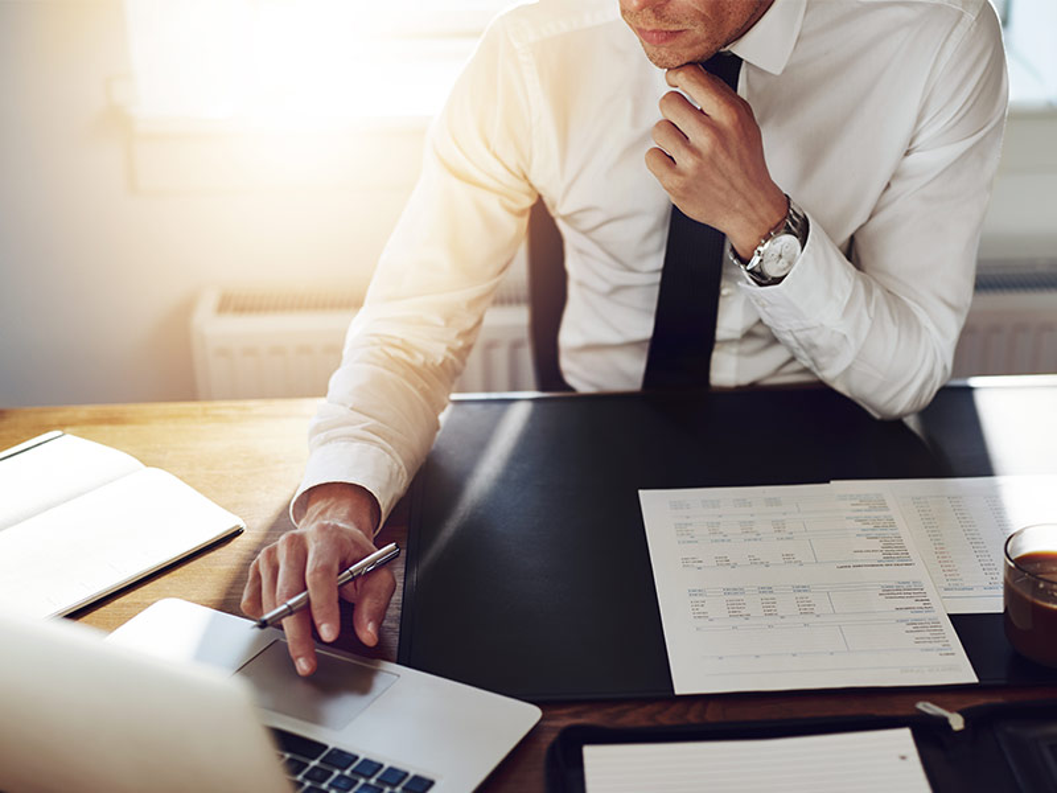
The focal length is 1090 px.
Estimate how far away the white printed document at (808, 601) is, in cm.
90.6
